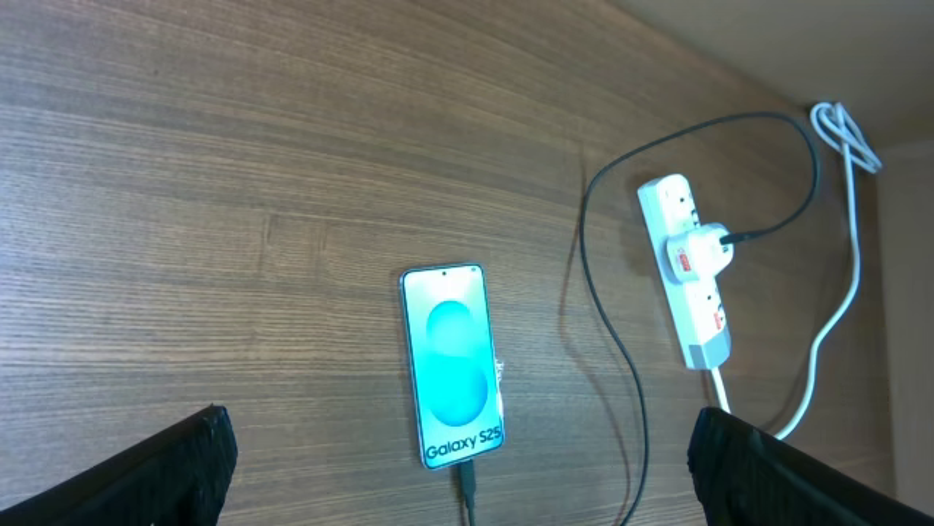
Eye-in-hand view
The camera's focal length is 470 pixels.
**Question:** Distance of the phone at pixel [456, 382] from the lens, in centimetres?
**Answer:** Roughly 36.0 cm.

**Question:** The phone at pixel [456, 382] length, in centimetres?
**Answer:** Roughly 14.7 cm.

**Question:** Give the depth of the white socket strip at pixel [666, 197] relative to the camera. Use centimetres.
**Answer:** Roughly 48.2 cm.

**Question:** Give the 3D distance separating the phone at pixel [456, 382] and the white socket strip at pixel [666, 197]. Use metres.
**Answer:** Roughly 0.291 m.

